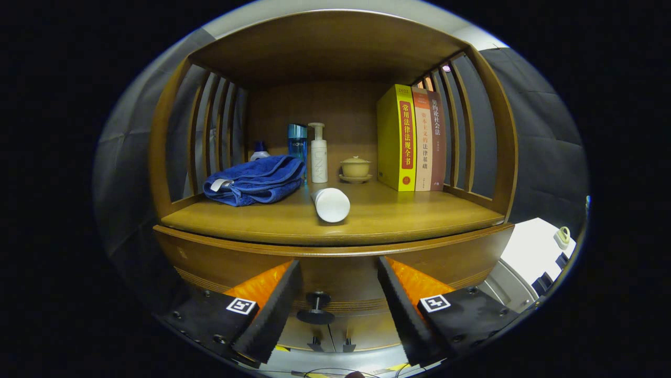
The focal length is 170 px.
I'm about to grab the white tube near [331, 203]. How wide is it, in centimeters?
3.7 cm.
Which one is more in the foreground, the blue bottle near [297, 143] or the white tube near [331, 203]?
The white tube.
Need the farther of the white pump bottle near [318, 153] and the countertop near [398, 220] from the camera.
The white pump bottle.
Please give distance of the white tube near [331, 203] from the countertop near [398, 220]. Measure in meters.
0.082 m.
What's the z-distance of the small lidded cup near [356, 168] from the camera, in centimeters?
42.0 cm.
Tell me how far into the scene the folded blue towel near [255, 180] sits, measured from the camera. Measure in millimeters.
256 mm.
